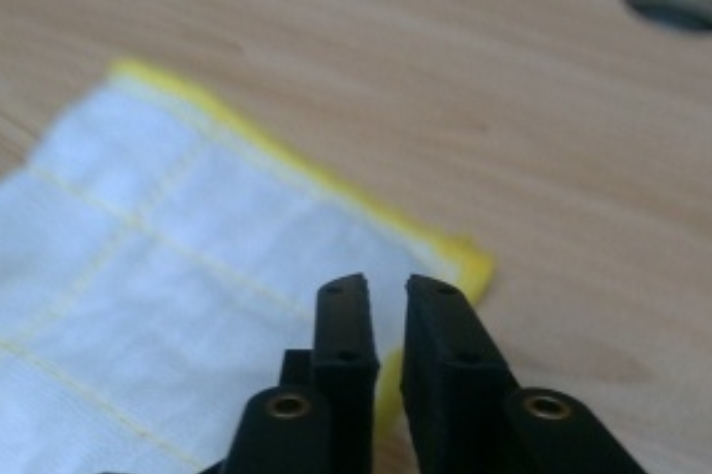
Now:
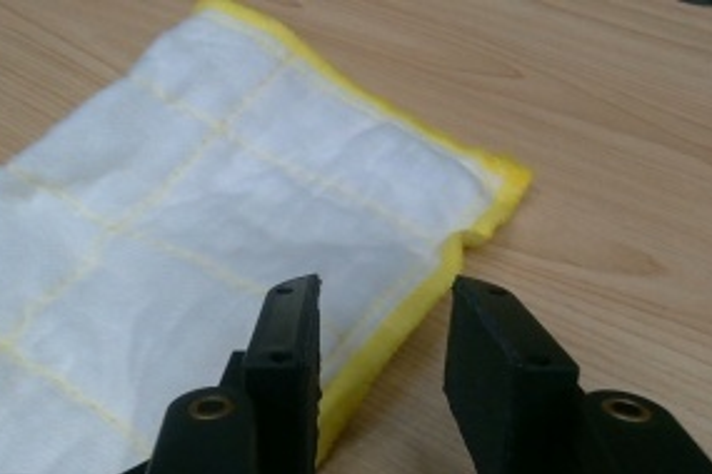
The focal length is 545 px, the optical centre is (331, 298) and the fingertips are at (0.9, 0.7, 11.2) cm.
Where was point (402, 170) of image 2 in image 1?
[343, 265]
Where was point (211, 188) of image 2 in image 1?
[122, 294]
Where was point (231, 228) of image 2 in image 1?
[138, 350]
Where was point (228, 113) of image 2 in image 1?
[143, 202]
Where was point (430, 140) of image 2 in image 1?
[378, 221]
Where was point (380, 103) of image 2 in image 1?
[322, 176]
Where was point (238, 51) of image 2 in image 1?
[155, 125]
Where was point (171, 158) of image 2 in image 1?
[76, 260]
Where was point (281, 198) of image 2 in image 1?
[200, 308]
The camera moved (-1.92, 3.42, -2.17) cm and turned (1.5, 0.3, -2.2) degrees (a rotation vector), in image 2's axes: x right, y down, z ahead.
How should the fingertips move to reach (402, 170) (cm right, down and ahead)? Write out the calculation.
In image 1: (343, 265)
Lens distortion: small
Without the rotation = (343, 265) rotated by (-1.5, -0.3, 2.2) degrees = (341, 280)
Parallax in y = 280 - 170 = 110 px
Pixels from centre = 280 - 298 = -18 px
Depth = (focal length * move down - pixels from centre * move ahead) / parallax = (545 * 3.42 - (-18) * (-2.17)) / 110 = (1863.9 - 39.06) / 110 = 1824.84 / 110 = 16.6 cm
Right of the camera = (x - centre x) * depth / focal length = (402 - 331) * 16.6 / 545 = 2.2 cm
Down from the camera = (y - centre y) * depth / focal length = (170 - 298) * 16.6 / 545 = -3.9 cm
From the fingertips = (right, down, depth) - fingertips = (2.2, -3.9, 16.6) - (0.9, 0.7, 11.2) = (1.3, -4.6, 5.4) cm
If I closed now, would that point be between the fingertips? no
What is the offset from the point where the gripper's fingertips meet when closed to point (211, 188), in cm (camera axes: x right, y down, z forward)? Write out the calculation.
In image 1: (122, 294)
Lens distortion: small
Without the rotation = (122, 294) rotated by (-1.5, -0.3, 2.2) degrees = (119, 300)
Parallax in y = 300 - 188 = 112 px
Pixels from centre = 300 - 298 = 2 px
Depth = (focal length * move down - pixels from centre * move ahead) / parallax = (545 * 3.42 - 2 * (-2.17)) / 112 = (1863.9 - (-4.34)) / 112 = 1868.24 / 112 = 16.7 cm
Right of the camera = (x - centre x) * depth / focal length = (211 - 331) * 16.7 / 545 = -3.7 cm
Down from the camera = (y - centre y) * depth / focal length = (188 - 298) * 16.7 / 545 = -3.4 cm
From the fingertips = (right, down, depth) - fingertips = (-3.7, -3.4, 16.7) - (0.9, 0.7, 11.2) = (-4.6, -4.1, 5.5) cm
If I closed now, would that point be between the fingertips? no
